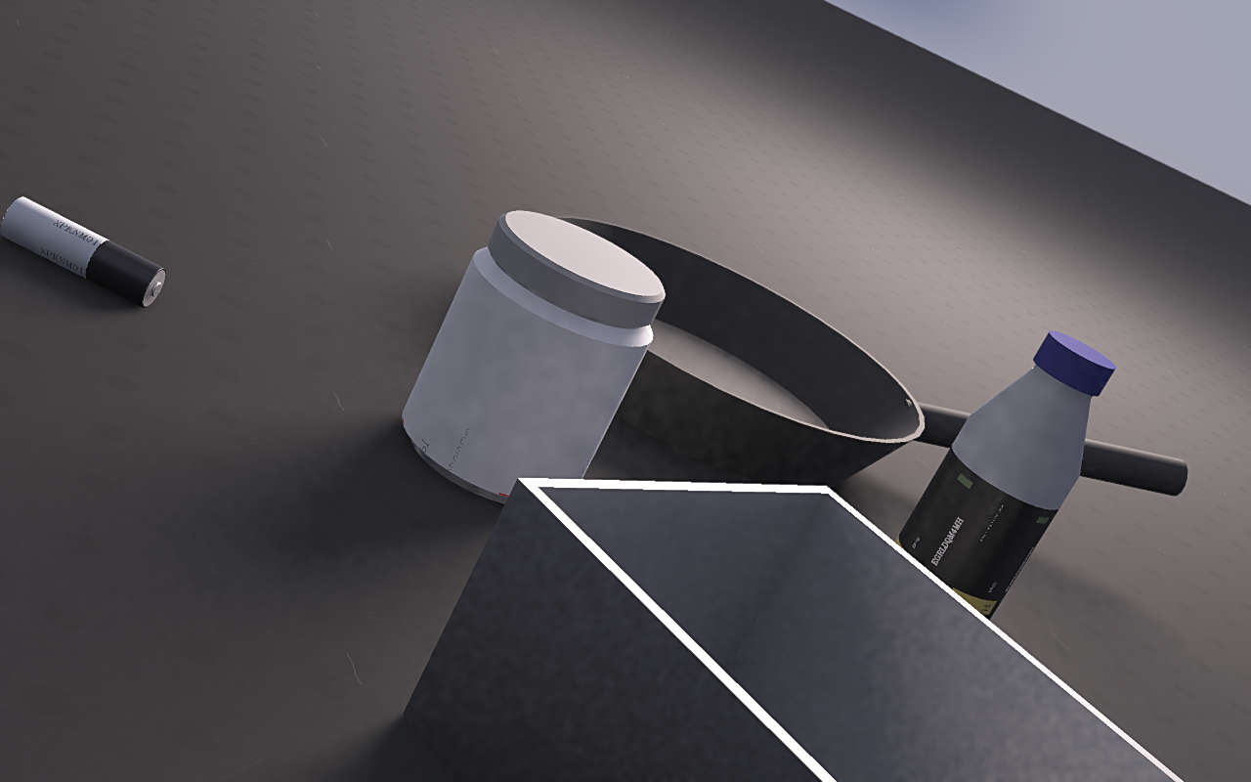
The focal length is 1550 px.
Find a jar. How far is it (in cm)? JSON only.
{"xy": [532, 356], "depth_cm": 59.3}
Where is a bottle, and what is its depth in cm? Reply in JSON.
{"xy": [1008, 475], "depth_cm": 62.0}
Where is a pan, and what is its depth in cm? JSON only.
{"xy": [791, 381], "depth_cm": 93.0}
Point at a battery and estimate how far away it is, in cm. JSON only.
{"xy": [82, 252], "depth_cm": 62.5}
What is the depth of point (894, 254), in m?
1.523
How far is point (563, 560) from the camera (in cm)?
42.2
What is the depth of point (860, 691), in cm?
52.8
